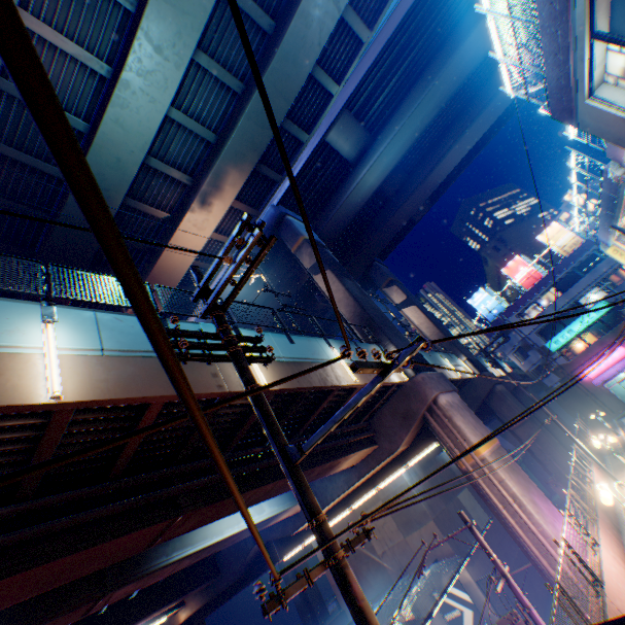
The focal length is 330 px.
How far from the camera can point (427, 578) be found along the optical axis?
24.6 m

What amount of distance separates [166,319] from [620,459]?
23.1 metres

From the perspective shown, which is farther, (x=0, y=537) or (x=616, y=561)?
(x=616, y=561)

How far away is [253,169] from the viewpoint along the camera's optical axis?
21.3 m

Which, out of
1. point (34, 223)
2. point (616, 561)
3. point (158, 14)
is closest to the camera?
point (616, 561)

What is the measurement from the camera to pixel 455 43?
22.5 meters

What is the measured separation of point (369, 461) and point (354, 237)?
2202 centimetres

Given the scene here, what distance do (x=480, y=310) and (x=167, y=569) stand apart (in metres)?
45.4

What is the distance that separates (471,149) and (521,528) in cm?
3281

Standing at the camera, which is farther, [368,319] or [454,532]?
[368,319]

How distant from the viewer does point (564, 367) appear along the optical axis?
3897cm

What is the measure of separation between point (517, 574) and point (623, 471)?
14292 mm

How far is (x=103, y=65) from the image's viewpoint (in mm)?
14068

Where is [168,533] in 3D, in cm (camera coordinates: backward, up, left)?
(-980, -657, 427)

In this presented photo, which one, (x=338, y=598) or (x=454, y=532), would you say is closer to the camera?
(x=454, y=532)

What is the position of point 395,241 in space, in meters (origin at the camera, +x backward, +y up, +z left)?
(-38.16, 8.23, -9.68)

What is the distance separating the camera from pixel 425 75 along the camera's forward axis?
77.6ft

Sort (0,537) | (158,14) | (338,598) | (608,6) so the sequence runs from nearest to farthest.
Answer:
(0,537) → (608,6) → (158,14) → (338,598)

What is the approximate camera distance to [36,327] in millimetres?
6553

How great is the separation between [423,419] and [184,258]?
56.9 feet

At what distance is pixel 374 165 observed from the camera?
25.7m

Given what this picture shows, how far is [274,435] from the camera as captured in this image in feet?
13.9

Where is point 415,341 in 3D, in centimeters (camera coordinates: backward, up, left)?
(-328, -29, -102)
